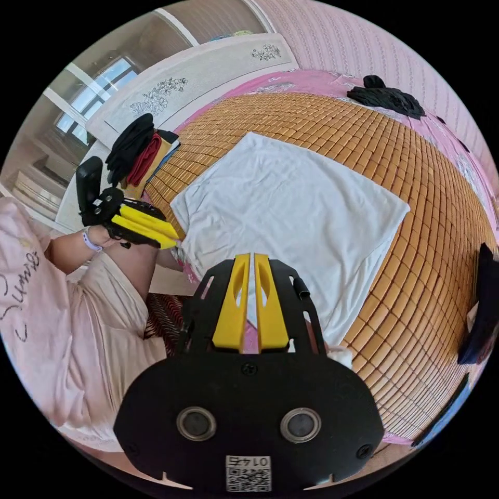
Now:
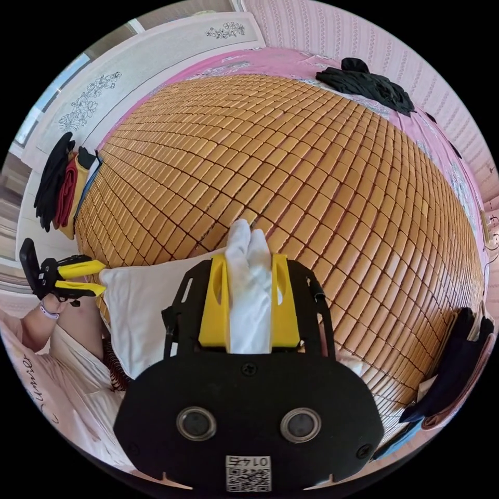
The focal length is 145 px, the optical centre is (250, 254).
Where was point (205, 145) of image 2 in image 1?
[286, 131]
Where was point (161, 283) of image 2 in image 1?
[265, 194]
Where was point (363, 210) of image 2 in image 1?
[387, 166]
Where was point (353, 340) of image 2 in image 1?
[403, 233]
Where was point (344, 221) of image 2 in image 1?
[377, 169]
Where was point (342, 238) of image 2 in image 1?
[378, 176]
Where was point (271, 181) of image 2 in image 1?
[333, 149]
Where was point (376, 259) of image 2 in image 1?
[401, 189]
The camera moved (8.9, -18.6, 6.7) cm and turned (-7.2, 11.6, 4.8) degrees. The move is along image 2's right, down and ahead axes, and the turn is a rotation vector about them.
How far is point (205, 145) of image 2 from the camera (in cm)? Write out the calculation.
In image 1: (286, 131)
Lens distortion: too large to triangulate
Estimated depth ≈ 20.6 cm
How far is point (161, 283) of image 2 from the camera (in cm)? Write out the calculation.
In image 1: (265, 194)
Lens distortion: too large to triangulate
Estimated depth ≈ 17.7 cm
